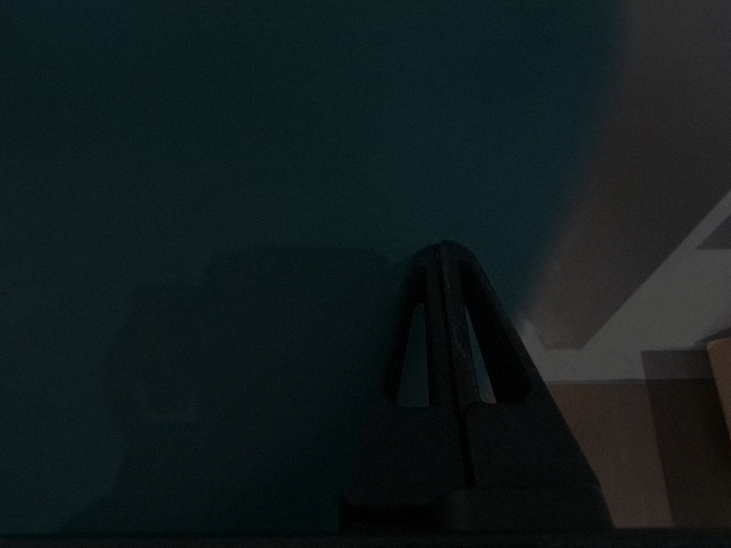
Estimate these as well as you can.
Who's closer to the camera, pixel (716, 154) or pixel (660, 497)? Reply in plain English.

Between pixel (716, 154) and pixel (660, 497), the one more in the foreground is pixel (716, 154).

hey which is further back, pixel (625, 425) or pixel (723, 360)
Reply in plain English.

Between pixel (625, 425) and pixel (723, 360), the one lying at greater depth is pixel (625, 425).

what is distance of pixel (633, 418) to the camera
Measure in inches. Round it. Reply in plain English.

Looking through the camera, pixel (633, 418) is about 27 inches away.

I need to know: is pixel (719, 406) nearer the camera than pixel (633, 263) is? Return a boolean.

False

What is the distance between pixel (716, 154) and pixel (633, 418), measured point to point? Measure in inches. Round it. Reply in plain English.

A straight line from pixel (716, 154) to pixel (633, 418) would be 17 inches long.

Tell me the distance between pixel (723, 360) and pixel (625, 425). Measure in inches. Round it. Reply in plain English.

Pixel (625, 425) lies at a distance from pixel (723, 360) of about 6 inches.

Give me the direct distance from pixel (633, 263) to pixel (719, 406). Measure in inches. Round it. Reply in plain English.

The distance from pixel (633, 263) to pixel (719, 406) is 12 inches.

